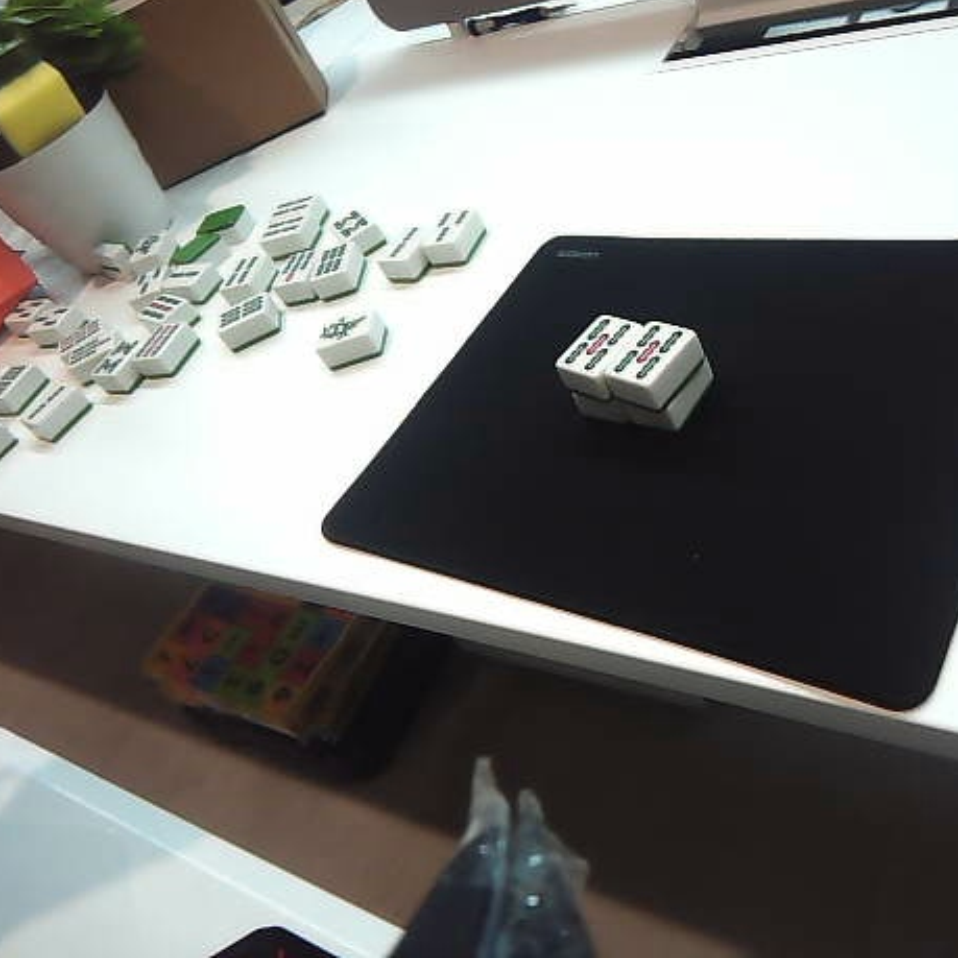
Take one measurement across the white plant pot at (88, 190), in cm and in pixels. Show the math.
Actual size ~ 12.9 cm
Edges: (29, 231), (141, 157)
Apparent size = sqrt((141 - 29)**2 + (231 - 157)**2) = 134 px
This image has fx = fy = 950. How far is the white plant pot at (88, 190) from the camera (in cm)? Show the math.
Distance from the camera = focal length * actual size / apparent size = 950 * 12.9 / 134 = 91.5 cm
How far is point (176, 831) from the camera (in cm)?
49.4
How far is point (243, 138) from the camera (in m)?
1.085
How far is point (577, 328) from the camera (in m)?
0.615
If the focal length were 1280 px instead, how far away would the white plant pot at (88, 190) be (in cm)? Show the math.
Distance from the camera = focal length * actual size / apparent size = 1280 * 12.9 / 134 = 123.2 cm
